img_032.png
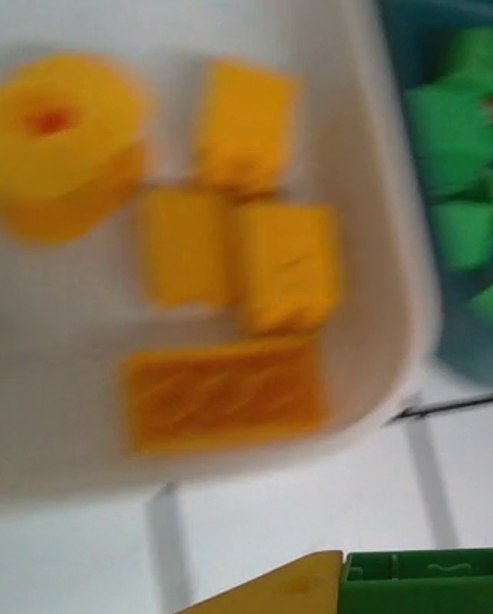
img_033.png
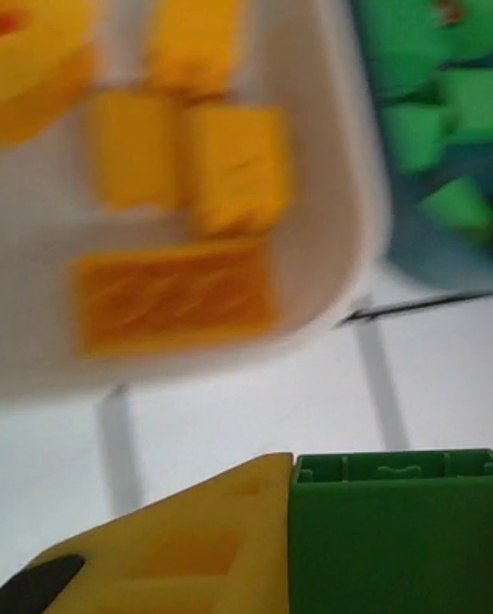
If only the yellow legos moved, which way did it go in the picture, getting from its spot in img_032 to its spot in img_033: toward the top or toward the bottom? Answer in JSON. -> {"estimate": "toward the top"}
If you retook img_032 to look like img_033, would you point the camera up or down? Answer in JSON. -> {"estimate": "down"}
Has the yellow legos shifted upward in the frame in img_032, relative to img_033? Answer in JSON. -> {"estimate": "no"}
